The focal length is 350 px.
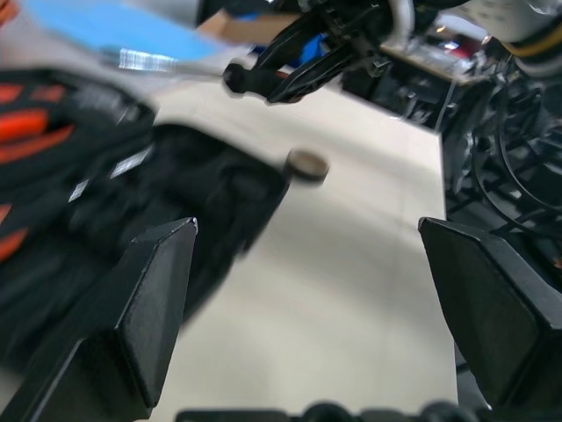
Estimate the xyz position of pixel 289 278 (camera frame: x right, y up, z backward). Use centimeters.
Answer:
(0.6, -4.6, -24.2)

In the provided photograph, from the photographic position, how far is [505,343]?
2.63 inches

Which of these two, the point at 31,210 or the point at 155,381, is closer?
the point at 155,381

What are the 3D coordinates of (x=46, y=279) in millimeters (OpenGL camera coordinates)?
(-116, -33, -169)

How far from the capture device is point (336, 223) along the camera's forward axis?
0.318 m

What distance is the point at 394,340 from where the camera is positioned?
0.227 meters

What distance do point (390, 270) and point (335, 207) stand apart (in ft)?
0.277

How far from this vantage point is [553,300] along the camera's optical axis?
6.2 cm

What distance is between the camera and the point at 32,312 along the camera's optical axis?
0.505ft

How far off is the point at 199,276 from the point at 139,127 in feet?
0.539

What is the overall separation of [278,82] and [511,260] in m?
0.226

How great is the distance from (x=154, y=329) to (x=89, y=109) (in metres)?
0.293

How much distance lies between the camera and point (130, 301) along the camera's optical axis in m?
0.062

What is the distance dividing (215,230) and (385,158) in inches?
12.81

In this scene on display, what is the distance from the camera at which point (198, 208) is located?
24.7 cm

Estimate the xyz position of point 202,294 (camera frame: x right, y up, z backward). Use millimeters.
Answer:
(-43, -45, -191)

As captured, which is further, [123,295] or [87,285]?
[87,285]

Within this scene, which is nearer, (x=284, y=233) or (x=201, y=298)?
(x=201, y=298)

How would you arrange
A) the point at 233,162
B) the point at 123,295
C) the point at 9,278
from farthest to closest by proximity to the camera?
the point at 233,162 → the point at 9,278 → the point at 123,295

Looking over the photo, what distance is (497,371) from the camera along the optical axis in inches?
2.73

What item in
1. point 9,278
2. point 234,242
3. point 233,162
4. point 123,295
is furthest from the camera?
point 233,162

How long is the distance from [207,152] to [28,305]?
188mm

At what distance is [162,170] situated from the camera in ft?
0.868
